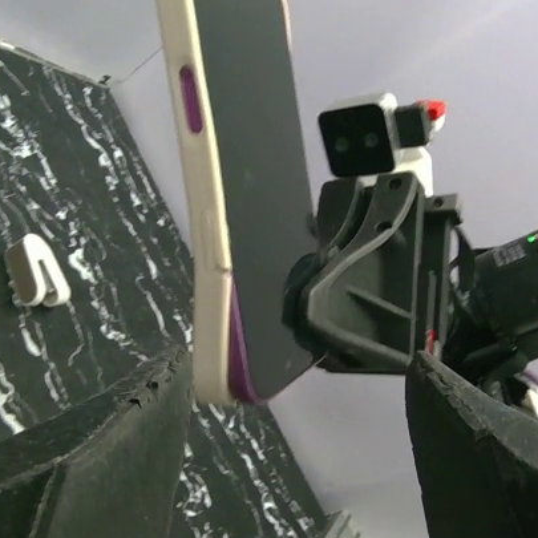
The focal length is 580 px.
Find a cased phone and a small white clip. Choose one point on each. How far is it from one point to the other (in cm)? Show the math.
Cased phone: pixel (247, 168), depth ≈ 18.5 cm
Small white clip: pixel (35, 271), depth ≈ 50.2 cm
Difference across the image ≈ 22.0 cm
Depth difference = 50.2 - 18.5 = 31.7 cm
Total distance = sqrt(difference across the image^2 + depth difference^2) = sqrt(22.0^2 + 31.7^2) = 38.6 cm
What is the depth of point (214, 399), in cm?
18.2
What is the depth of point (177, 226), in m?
0.83
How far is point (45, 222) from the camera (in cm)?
58.4
